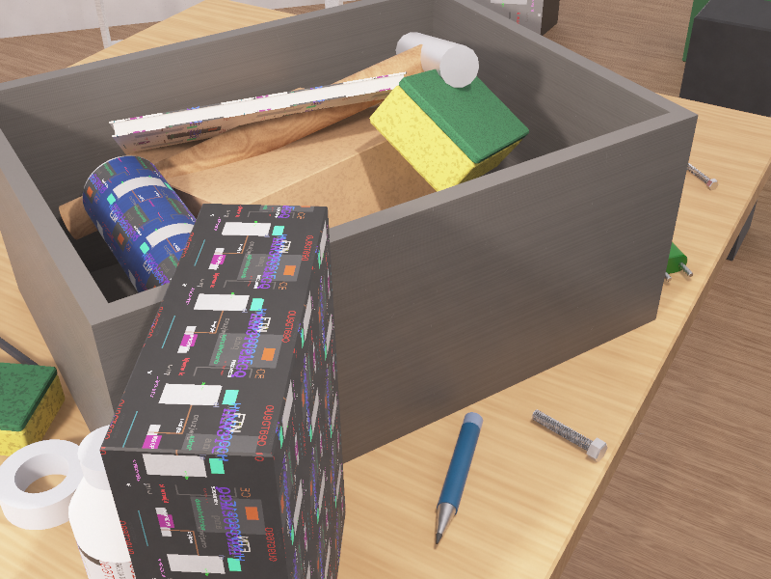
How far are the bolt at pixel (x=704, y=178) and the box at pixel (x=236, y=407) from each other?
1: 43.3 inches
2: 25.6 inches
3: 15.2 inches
2: 25.6 inches

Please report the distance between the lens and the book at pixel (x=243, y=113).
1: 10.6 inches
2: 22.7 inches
2: 22.7 inches

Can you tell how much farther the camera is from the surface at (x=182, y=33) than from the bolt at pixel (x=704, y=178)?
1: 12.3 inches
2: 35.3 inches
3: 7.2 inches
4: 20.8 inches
1: 12.3 inches

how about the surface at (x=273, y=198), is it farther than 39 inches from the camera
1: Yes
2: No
2: No

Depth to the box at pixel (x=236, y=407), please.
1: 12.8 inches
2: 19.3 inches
1: 12.8 inches

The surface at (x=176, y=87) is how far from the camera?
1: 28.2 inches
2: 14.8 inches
1: 28.2 inches

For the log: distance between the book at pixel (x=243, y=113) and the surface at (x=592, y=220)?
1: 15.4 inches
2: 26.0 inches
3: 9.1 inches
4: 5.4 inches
3: 9.1 inches

